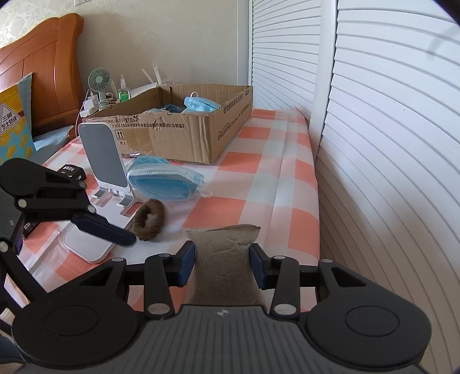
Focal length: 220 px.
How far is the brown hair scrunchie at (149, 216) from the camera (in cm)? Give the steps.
Physical span ~ 4.7 cm
Opposite edges: (139, 240), (159, 200)
Span in pixels = sqrt((159 - 139)**2 + (240 - 200)**2) = 45 px
Distance = focal length * physical span / span in pixels = 220 * 4.7 / 45 = 23.0 cm
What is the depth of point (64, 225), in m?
0.23
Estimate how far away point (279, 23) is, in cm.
50.9
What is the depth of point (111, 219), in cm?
23.0
